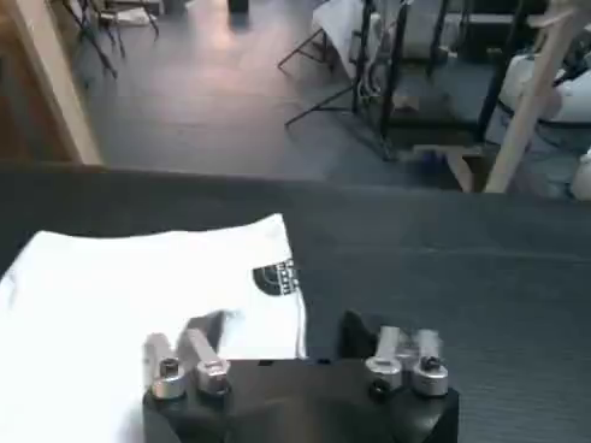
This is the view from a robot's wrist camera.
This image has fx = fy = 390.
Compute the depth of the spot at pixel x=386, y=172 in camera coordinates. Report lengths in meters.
about 1.997m
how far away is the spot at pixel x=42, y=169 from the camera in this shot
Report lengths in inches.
about 13.8in
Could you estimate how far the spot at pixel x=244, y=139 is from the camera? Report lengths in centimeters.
about 226.1cm
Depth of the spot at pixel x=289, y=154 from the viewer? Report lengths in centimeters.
about 213.8cm
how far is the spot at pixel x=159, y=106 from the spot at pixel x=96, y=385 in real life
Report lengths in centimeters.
about 266.1cm
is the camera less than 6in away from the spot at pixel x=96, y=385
no
